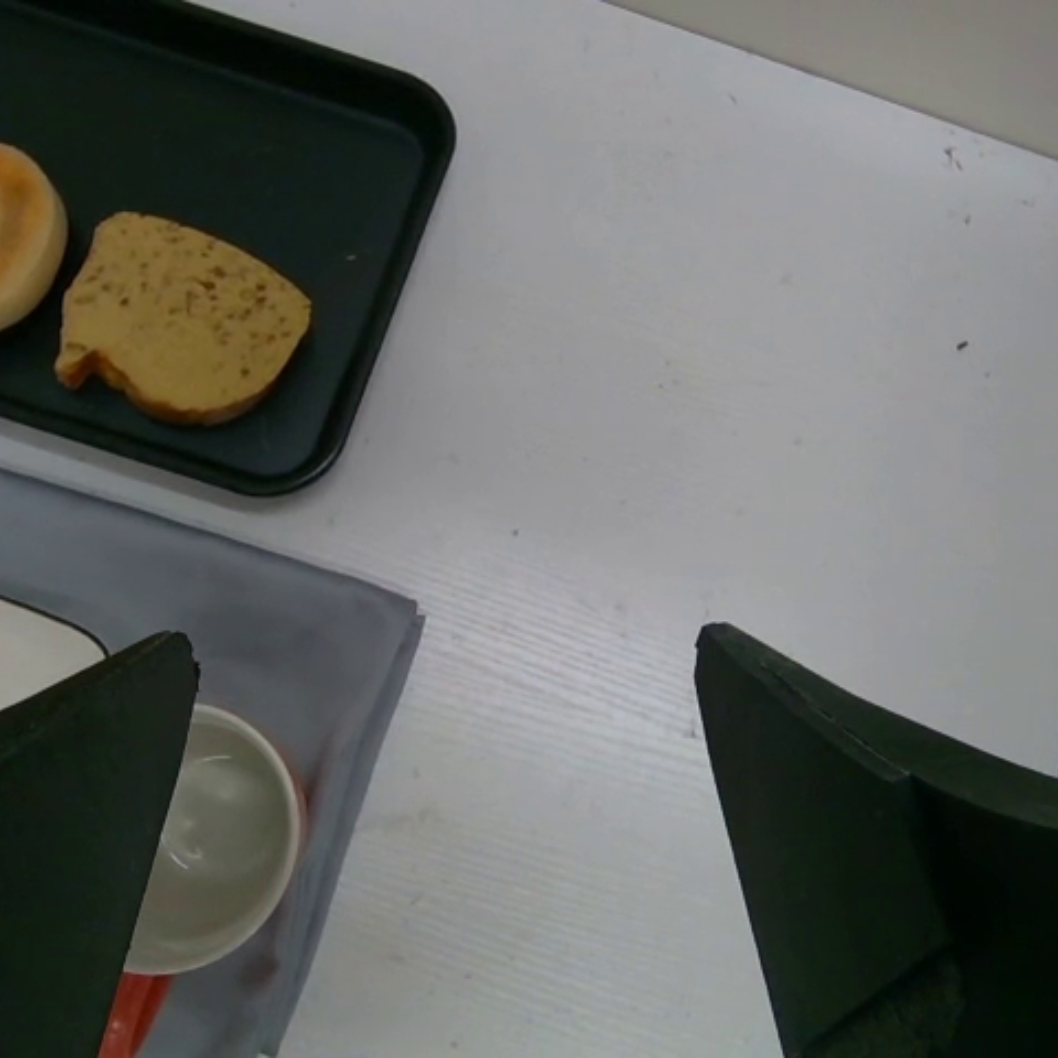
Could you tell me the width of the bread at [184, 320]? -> 10.6 centimetres
